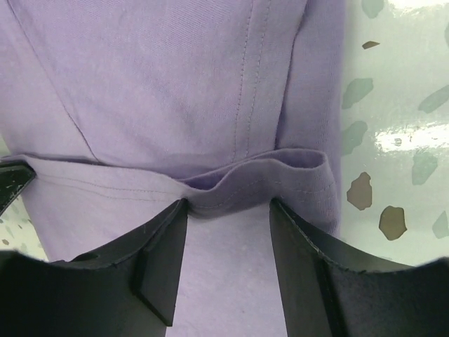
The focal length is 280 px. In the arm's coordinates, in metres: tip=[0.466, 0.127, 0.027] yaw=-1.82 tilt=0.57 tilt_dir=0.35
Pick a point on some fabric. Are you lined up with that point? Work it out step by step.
Fabric: pixel (139, 104)
Where the gripper would land: (229, 203)
Gap right in the picture ≈ -0.052 m
Gap up in the picture ≈ 0.050 m
Picture right, in the arm's axes = (cos(yaw), sin(yaw)) = (cos(-1.82), sin(-1.82)) = (-0.247, -0.969)
Picture up, in the arm's axes = (-sin(yaw), cos(yaw)) = (0.969, -0.247)
Move = gap right × picture right + gap up × picture up = -0.052 × (-0.247, -0.969) + 0.050 × (0.969, -0.247) = (0.061, 0.038) m
Target = tip + move = (0.466, 0.127) + (0.061, 0.038) = (0.527, 0.165) m
Distance to move = √(0.061² + 0.038²) = 0.072 m
Lined up (within 0.02 m)? 0.072 ≥ 0.02, so no
